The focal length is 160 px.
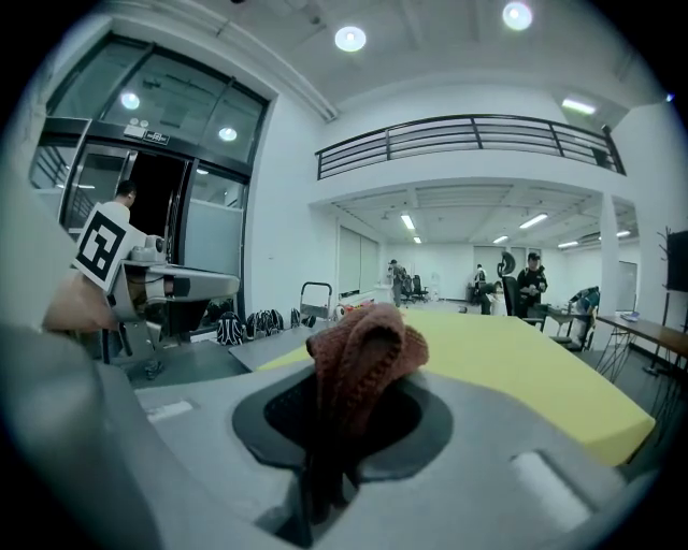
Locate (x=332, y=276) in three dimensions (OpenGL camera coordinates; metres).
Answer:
(-0.335, 0.032, -4.065)

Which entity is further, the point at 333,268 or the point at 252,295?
the point at 333,268

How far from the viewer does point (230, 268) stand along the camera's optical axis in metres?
2.266

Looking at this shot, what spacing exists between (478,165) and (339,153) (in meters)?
2.586

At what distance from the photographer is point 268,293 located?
2.557 m

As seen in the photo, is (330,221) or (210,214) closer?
(210,214)

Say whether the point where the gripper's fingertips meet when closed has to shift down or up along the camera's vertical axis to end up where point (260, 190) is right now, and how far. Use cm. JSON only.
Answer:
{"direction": "up", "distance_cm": 145.5}

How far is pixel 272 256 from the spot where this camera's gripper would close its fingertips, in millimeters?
2800

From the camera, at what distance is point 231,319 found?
73.23 inches

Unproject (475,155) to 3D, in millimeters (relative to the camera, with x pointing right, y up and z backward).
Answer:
(1827, 1734, -1592)

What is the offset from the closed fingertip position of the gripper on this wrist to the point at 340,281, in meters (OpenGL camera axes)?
(-0.163, -0.068, -4.654)

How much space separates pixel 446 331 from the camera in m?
0.706

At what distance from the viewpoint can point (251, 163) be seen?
2244mm

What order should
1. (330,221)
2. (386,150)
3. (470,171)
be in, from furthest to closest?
(330,221) → (386,150) → (470,171)

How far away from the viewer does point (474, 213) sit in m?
3.241

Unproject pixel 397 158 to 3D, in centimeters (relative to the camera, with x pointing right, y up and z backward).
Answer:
(86.8, 203.2, -232.6)

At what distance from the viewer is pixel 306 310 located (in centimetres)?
222.0

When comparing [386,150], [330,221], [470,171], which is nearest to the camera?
[470,171]

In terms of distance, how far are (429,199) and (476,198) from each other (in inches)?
39.10

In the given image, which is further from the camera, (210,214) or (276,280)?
(276,280)

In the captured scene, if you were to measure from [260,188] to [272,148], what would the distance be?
2.737 feet

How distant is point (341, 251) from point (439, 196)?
2894 millimetres

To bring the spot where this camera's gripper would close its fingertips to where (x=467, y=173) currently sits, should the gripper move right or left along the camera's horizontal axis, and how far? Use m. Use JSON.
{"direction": "right", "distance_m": 1.692}

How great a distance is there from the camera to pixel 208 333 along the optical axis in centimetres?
188.7

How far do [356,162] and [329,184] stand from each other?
66.9 centimetres

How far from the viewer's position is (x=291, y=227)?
2877 millimetres

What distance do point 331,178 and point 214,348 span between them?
3352 mm
